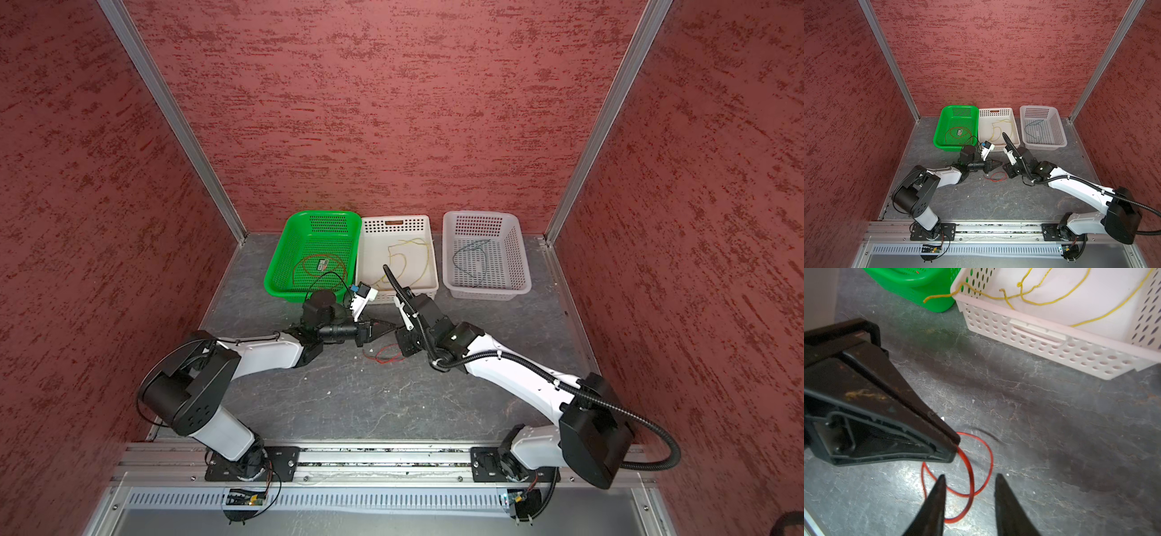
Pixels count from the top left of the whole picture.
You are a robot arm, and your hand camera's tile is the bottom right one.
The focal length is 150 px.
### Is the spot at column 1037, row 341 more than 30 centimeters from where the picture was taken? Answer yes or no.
No.

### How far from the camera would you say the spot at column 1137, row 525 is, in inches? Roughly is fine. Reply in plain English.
In this image, the depth of the spot at column 1137, row 525 is roughly 8 inches.

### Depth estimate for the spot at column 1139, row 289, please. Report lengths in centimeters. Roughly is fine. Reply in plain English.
The camera sees the spot at column 1139, row 289 at a depth of 26 centimeters.

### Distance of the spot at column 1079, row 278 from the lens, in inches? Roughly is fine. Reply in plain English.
In camera coordinates, the spot at column 1079, row 278 has a depth of 11 inches.

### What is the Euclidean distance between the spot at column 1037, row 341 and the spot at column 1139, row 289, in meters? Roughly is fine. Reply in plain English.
In the real scene, the spot at column 1037, row 341 and the spot at column 1139, row 289 are separated by 0.20 meters, point to point.

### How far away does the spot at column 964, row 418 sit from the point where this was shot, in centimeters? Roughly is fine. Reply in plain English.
From the lens, the spot at column 964, row 418 is about 24 centimeters away.

